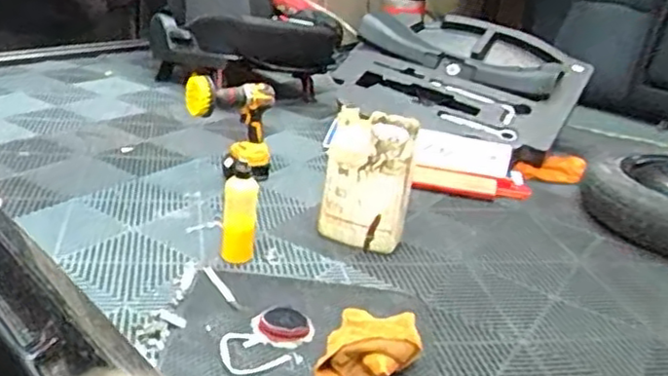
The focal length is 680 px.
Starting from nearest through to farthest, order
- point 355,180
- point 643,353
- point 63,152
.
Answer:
point 643,353, point 355,180, point 63,152

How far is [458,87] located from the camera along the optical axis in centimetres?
217.0

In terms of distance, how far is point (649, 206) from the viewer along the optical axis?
64.79 inches

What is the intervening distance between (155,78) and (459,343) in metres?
1.476

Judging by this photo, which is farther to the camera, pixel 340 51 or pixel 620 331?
pixel 340 51

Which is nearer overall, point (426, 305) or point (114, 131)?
point (426, 305)

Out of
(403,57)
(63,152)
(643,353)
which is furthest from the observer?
(403,57)

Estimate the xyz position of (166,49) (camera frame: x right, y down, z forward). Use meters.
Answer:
(-0.556, -0.459, 2.265)

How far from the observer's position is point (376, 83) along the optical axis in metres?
2.221

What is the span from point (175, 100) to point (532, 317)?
1.302 meters

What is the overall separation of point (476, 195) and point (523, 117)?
382mm

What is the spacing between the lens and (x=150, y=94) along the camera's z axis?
218.5 centimetres

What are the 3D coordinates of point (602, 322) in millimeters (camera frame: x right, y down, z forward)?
(493, 248, 1258)

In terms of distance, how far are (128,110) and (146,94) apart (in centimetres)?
7.7

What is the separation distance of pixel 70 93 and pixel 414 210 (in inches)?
49.11

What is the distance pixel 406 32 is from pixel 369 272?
1100 millimetres

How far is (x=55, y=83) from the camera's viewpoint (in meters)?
2.217

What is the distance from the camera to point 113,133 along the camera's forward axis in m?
1.855

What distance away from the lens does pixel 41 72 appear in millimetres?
2308

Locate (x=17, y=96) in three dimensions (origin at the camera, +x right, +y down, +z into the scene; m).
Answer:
(-1.002, -0.288, 2.163)

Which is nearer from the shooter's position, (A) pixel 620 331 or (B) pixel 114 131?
(A) pixel 620 331

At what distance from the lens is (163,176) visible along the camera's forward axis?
66.15 inches

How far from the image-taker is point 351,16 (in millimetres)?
2826
